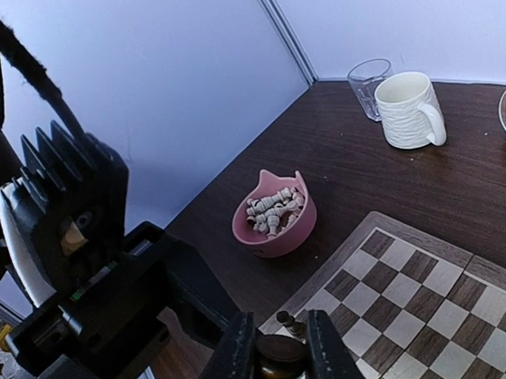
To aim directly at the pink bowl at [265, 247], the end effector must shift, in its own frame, down.
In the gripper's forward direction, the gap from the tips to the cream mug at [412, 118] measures 33 centimeters.
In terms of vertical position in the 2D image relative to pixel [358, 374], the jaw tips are further up.
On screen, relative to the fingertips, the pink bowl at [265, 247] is higher.
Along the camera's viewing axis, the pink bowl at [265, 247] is 41 centimeters out.
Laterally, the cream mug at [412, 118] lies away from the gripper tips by 19 centimeters to the right.
